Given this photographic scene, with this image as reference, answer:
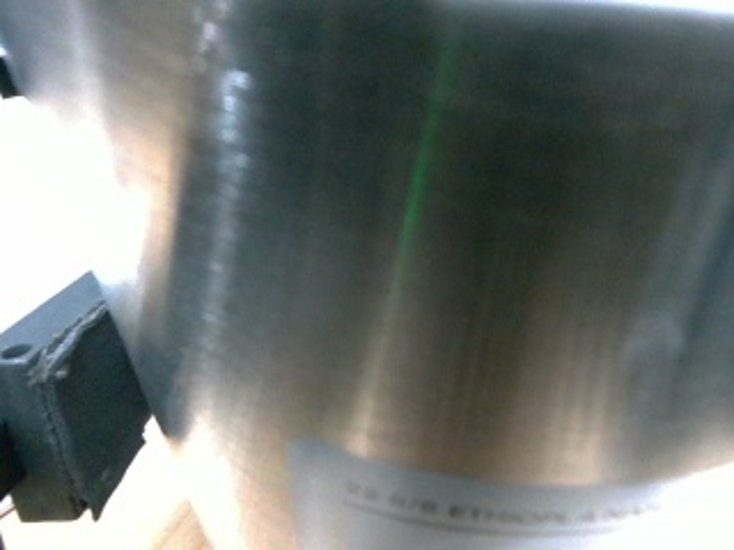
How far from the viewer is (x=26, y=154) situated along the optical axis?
0.326 meters

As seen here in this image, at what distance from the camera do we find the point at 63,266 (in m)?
0.243

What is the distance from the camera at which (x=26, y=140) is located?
0.340 metres

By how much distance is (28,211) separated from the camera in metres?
0.278

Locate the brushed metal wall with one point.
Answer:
(455, 250)
